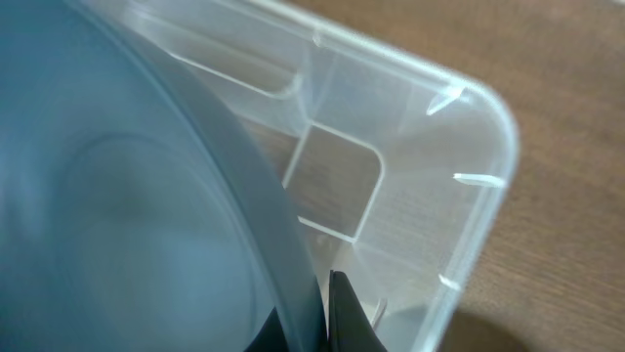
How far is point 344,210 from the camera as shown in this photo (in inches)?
9.86

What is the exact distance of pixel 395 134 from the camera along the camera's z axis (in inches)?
9.98

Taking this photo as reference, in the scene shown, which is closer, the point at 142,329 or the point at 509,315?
the point at 142,329

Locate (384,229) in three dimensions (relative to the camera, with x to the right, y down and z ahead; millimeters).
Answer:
(60, 43, 254)

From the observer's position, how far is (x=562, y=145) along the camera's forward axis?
0.838ft

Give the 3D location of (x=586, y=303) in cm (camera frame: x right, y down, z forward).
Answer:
(22.5, 10.4, 25.5)

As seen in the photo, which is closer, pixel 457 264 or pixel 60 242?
pixel 60 242

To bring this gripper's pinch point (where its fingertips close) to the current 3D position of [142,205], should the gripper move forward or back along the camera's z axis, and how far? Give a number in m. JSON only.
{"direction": "forward", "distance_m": 0.024}

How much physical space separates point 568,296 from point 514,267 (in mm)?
51

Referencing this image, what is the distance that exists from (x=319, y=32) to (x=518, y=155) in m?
0.19

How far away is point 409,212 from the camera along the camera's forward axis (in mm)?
254

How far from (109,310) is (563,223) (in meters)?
0.32

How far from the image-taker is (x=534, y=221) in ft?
0.84

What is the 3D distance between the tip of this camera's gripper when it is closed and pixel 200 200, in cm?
4.8

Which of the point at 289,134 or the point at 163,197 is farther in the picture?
the point at 289,134

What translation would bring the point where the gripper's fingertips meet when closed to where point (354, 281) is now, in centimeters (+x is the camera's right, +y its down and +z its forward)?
(3.6, 5.0, 15.8)

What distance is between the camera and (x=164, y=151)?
0.11 meters

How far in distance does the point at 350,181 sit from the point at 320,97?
7.0cm

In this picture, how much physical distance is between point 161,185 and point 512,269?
0.883 ft

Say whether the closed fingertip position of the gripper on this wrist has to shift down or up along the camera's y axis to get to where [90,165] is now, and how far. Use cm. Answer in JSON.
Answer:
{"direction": "up", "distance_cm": 3.8}

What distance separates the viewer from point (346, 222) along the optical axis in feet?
0.82

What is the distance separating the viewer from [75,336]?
13.4 centimetres

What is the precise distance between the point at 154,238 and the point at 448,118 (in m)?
0.23

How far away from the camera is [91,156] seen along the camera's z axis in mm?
120

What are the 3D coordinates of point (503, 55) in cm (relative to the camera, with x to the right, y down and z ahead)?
(15.7, -9.7, 25.5)
